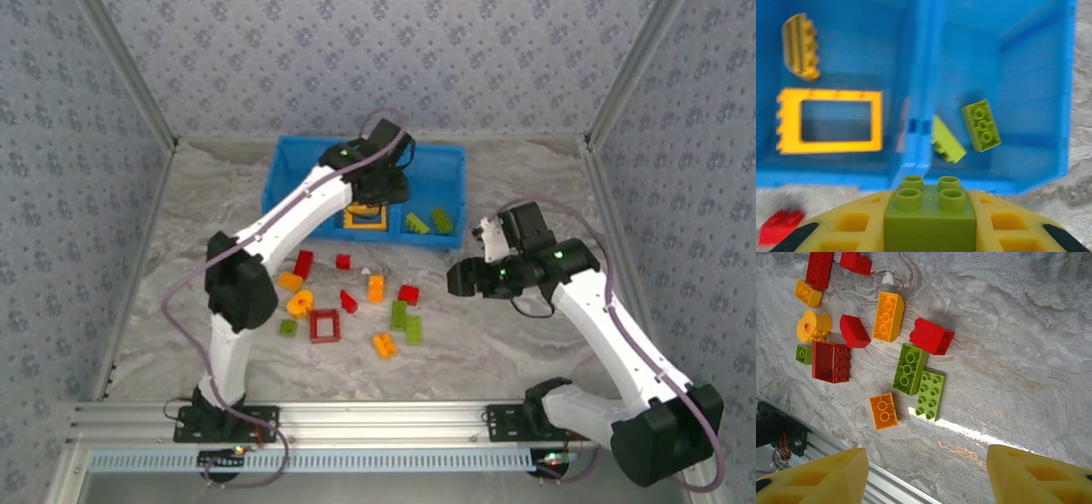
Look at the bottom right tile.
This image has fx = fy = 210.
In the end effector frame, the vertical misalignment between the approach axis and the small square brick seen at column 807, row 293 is two inches up.
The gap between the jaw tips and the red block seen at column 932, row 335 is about six inches.
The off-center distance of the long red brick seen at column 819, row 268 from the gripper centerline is seven inches left.
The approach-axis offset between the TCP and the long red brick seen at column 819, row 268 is twelve inches.
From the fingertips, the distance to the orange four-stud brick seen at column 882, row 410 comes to eight inches.
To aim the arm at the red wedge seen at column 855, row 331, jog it four inches left and zero inches up.
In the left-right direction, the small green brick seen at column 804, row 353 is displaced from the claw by nine inches left.
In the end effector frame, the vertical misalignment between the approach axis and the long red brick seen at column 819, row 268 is four inches up.
